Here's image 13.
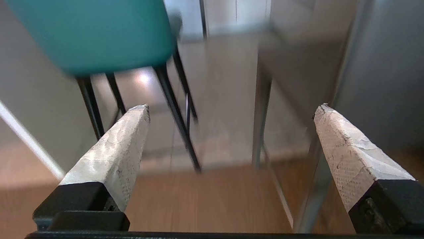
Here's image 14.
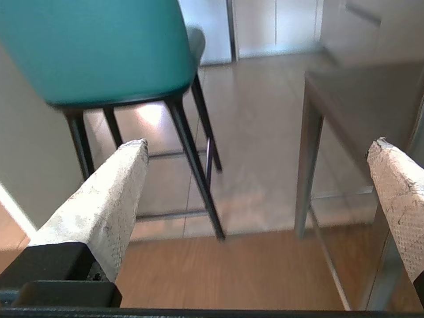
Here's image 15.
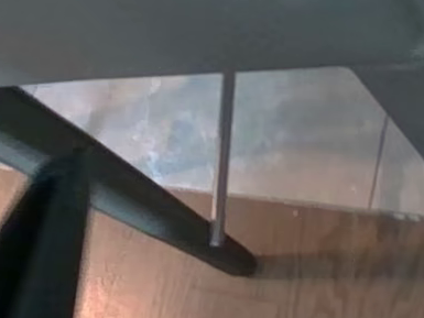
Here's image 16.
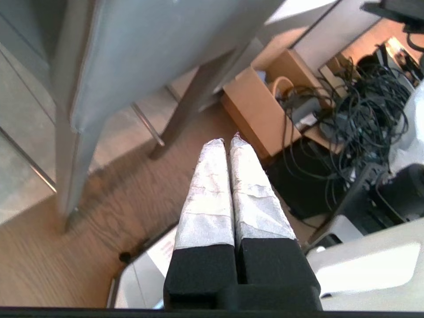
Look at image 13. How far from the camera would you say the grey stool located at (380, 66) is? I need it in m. 0.24 meters.
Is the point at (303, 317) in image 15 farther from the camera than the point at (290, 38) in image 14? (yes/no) No.
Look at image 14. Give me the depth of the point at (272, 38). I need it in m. 2.34 meters.
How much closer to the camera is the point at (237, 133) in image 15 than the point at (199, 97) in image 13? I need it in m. 0.53 meters.
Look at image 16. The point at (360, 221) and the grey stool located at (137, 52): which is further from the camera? The point at (360, 221).
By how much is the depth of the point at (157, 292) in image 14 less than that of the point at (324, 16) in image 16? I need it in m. 0.20 meters.
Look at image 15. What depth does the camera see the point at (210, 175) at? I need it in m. 0.95 meters.
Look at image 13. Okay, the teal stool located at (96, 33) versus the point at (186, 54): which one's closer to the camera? The teal stool located at (96, 33).
